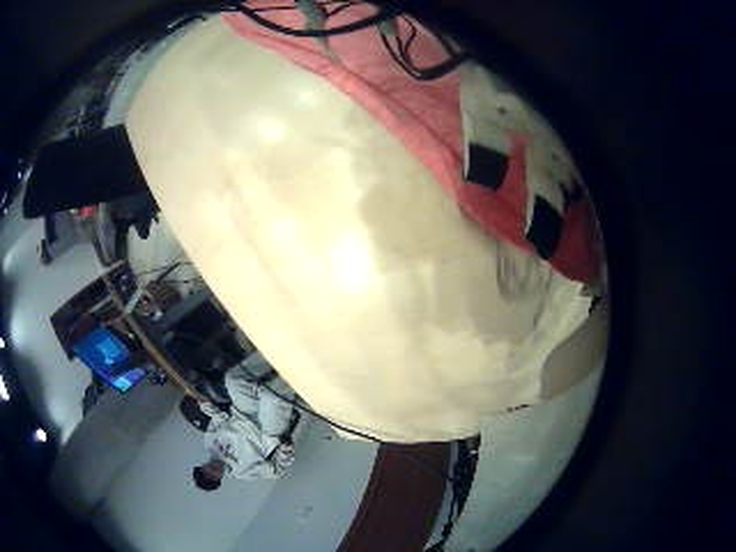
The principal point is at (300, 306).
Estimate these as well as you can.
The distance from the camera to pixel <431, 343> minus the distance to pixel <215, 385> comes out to -1.32 m.
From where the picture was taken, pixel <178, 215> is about 0.15 m away.
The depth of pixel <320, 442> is 1.37 m.
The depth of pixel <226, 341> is 1.86 m.
